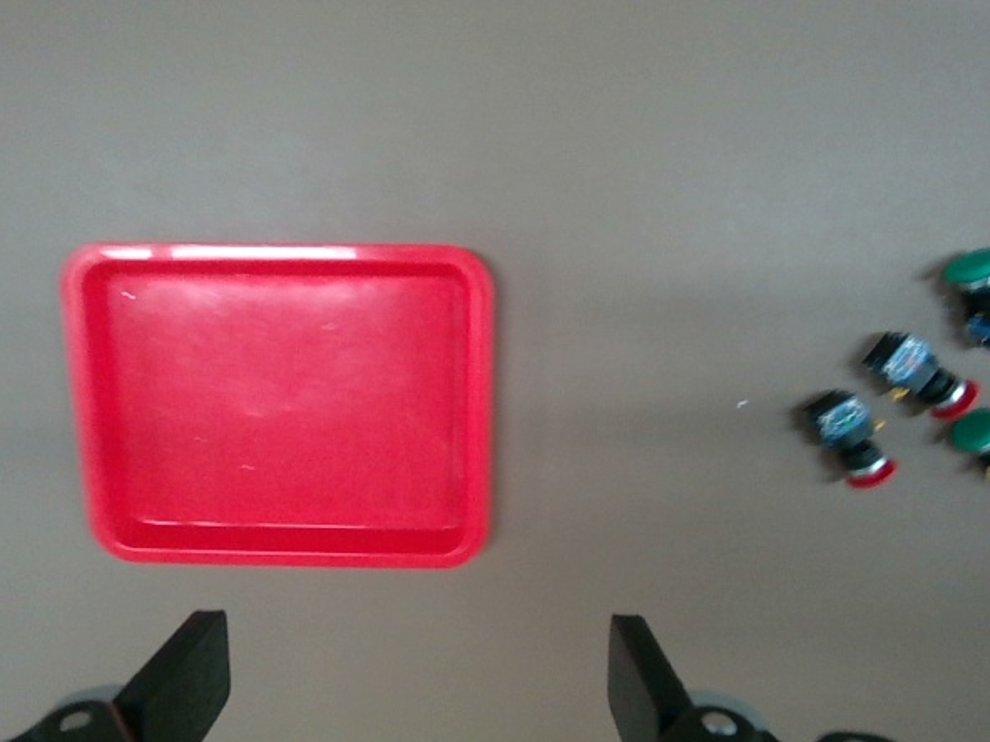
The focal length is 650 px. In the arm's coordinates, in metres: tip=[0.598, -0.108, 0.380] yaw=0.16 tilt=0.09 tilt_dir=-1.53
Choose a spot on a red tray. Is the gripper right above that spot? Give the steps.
Red tray: pixel (285, 400)
Spot straight below the gripper: (452, 403)
Offset right in the picture ≈ -0.141 m
Offset up in the picture ≈ 0.005 m
Picture right, in the arm's axes = (cos(yaw), sin(yaw)) = (cos(0.16), sin(0.16)) = (0.987, 0.159)
Picture up, in the arm's axes = (-sin(yaw), cos(yaw)) = (-0.159, 0.987)
Move = offset right × picture right + offset up × picture up = -0.141 × (0.987, 0.159) + 0.005 × (-0.159, 0.987) = (-0.140, -0.017) m
Goal = tip + move = (0.598, -0.108) + (-0.140, -0.017) = (0.458, -0.125) m
Distance to move = √((-0.140)² + (-0.017)²) = 0.141 m
Lined up (within 0.02 m)? 0.141 ≥ 0.02, so no
